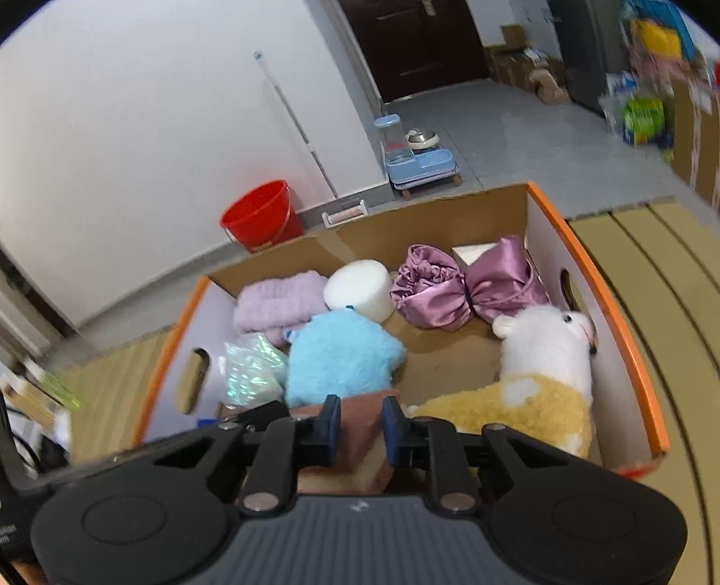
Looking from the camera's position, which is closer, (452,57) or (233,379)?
(233,379)

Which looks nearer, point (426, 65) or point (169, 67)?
point (169, 67)

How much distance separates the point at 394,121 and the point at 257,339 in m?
1.250

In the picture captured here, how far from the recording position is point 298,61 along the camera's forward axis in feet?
3.069

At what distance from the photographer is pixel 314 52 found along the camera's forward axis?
35.82 inches

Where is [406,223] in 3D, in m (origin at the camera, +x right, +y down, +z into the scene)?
(0.038, -0.086, 0.271)

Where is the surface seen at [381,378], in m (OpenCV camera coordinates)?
(0.014, 0.035, 0.225)

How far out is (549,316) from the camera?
0.173 metres

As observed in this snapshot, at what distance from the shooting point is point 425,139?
4.540ft

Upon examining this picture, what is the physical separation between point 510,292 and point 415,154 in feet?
4.586

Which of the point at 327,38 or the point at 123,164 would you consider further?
the point at 123,164

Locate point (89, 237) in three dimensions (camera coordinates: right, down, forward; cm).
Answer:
(-166.6, -54.2, 149.5)

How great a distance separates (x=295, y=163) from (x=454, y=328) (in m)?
1.283

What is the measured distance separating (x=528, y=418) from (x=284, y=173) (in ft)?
4.674

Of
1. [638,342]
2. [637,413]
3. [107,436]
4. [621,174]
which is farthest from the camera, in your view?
[621,174]

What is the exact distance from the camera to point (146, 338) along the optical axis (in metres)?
0.449

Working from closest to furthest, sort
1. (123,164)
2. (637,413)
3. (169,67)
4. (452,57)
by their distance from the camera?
(637,413), (169,67), (123,164), (452,57)

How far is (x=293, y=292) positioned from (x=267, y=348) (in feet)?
0.231

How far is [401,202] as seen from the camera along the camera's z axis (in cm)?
135.9

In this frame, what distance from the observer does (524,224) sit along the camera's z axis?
25.2 cm

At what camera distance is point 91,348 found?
1.906 meters

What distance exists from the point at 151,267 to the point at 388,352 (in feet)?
6.535

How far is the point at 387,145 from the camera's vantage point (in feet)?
4.232
